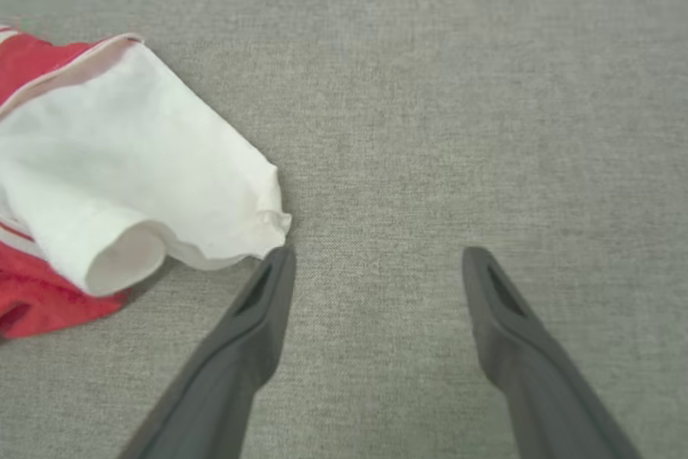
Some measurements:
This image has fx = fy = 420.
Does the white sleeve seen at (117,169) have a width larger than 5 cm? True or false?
True.
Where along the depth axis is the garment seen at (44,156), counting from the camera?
13.9 cm.
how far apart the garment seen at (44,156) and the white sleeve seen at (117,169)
2.3 cm.
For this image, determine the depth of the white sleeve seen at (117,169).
15.6 cm.
